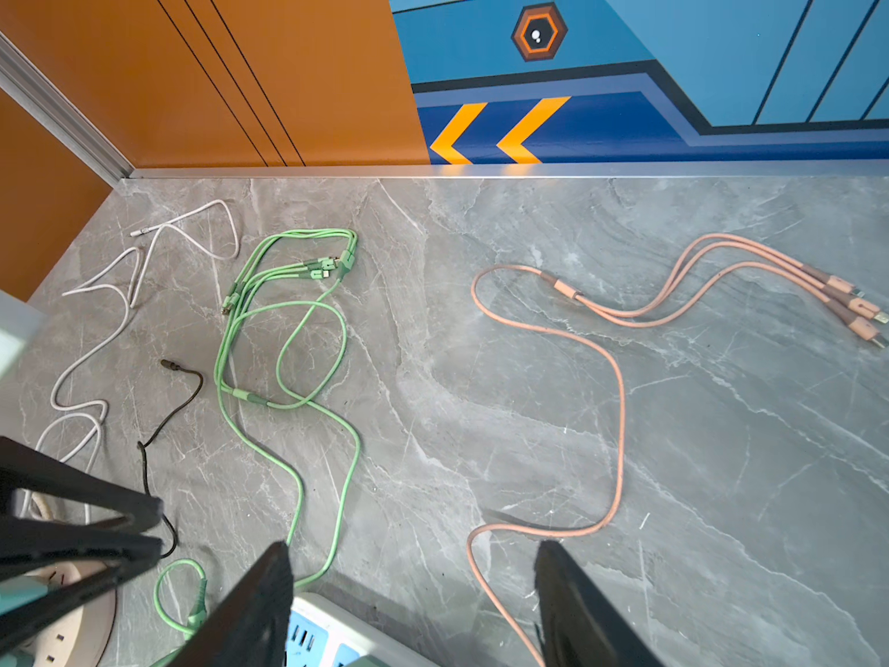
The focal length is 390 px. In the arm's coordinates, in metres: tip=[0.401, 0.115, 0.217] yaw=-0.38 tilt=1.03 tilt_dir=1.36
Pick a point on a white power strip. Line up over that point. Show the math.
White power strip: at (331, 637)
Going straight down, the gripper lands at: (497, 582)
Offset right in the image ≈ -0.106 m
Offset up in the image ≈ -0.029 m
Image right, in the arm's axes = (cos(yaw), sin(yaw)) = (cos(-0.38), sin(-0.38)) = (0.929, -0.371)
Image up, in the arm's axes = (-sin(yaw), cos(yaw)) = (0.371, 0.929)
Move = offset right × image right + offset up × image up = -0.106 × (0.929, -0.371) + (-0.029) × (0.371, 0.929) = (-0.109, 0.012) m
Goal = tip + move = (0.401, 0.115) + (-0.109, 0.012) = (0.292, 0.127) m
Length of the move = √((-0.109)² + 0.012²) = 0.110 m
Lined up to begin with (within 0.02 m)? 0.110 ≥ 0.02, so no
